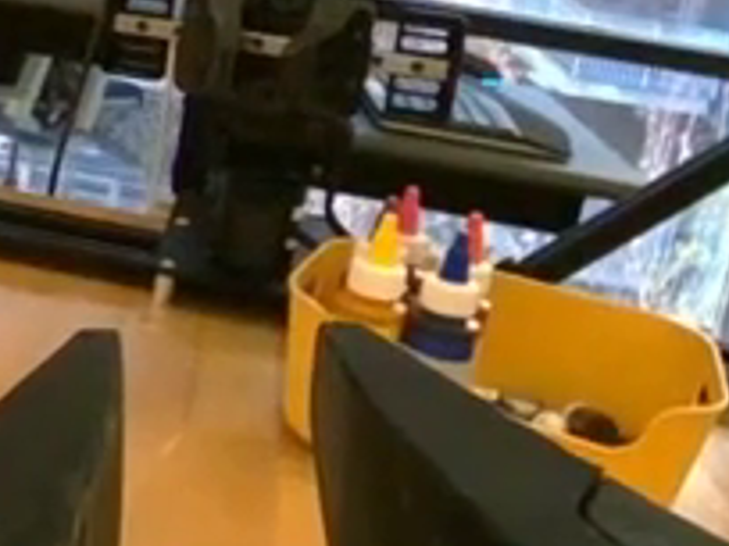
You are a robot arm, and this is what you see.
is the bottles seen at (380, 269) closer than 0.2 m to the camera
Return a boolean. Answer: false
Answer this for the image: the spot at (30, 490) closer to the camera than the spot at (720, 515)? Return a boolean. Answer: true
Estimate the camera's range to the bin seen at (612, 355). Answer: From the lens, the bin seen at (612, 355) is about 0.678 m away.
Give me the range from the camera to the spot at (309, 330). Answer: From the lens, the spot at (309, 330) is about 0.577 m away.
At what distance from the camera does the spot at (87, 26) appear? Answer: The spot at (87, 26) is at a depth of 1.059 m.
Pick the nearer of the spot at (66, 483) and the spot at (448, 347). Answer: Between the spot at (448, 347) and the spot at (66, 483), the nearer to the camera turns out to be the spot at (66, 483).
